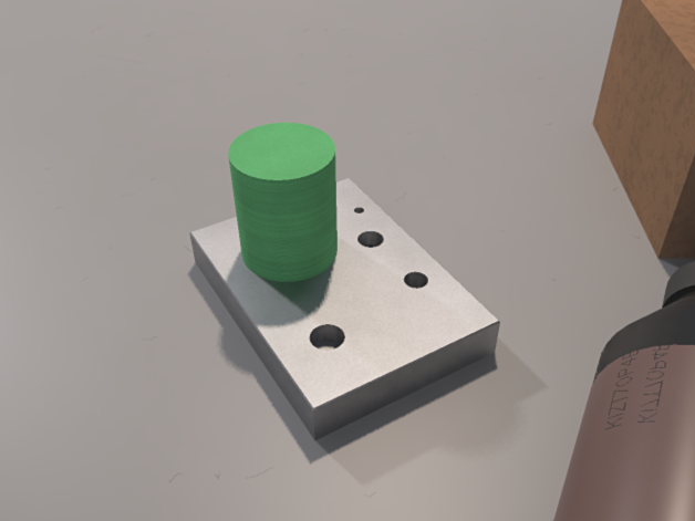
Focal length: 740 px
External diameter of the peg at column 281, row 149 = 4 centimeters
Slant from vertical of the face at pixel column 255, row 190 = 0°
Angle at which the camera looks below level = 41°
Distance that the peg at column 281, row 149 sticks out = 4 centimeters
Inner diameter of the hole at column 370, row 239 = 1 centimeter
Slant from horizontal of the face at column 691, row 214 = 90°
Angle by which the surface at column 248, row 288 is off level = 0°
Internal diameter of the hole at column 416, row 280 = 1 centimeter
